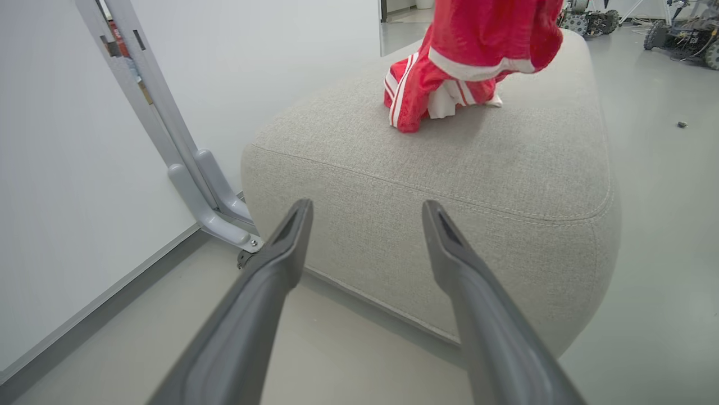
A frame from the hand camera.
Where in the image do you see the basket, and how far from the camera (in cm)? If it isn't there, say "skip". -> skip
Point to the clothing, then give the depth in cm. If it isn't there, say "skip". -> [450, 72], 27.4cm
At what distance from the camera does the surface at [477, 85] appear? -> 30.1cm
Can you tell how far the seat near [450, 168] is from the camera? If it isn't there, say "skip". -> 31.2cm
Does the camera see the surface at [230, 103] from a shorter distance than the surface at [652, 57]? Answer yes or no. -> yes
